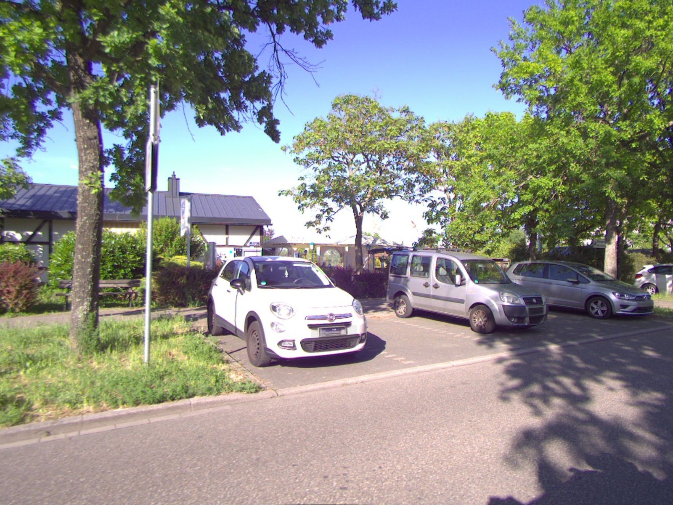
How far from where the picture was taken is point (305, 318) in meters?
5.71

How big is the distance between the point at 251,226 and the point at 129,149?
11.8 m

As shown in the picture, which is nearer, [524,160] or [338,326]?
[338,326]

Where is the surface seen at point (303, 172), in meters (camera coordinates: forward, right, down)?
(20.09, -1.61, -3.74)

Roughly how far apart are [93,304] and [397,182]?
14.1 meters

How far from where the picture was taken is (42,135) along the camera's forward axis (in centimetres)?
801

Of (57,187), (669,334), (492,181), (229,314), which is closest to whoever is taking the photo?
(229,314)

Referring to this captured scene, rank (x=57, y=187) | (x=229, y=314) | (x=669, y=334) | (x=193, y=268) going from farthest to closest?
(x=57, y=187) > (x=193, y=268) > (x=669, y=334) > (x=229, y=314)

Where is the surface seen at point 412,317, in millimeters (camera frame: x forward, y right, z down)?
(10856, 1990, 1626)

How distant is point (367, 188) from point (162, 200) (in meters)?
9.77

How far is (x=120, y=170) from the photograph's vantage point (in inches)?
310

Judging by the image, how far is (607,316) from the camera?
11576mm

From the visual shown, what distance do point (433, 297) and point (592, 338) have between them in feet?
11.1

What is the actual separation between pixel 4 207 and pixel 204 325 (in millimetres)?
12414

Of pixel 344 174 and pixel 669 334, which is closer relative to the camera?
pixel 669 334

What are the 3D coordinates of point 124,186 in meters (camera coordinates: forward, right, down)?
(8.00, -4.14, -1.25)

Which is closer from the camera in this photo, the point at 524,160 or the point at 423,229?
the point at 524,160

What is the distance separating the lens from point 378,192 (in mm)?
19906

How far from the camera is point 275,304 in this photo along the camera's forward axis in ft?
19.2

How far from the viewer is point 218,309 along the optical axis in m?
7.45

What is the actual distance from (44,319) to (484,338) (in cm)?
946

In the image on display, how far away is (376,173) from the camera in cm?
1809

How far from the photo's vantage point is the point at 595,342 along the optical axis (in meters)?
8.02
